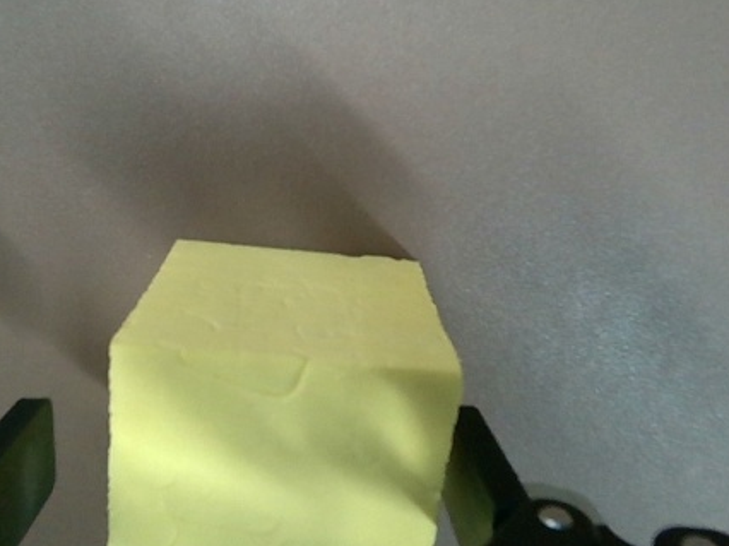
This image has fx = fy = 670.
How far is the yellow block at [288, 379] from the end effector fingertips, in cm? 5 centimetres.
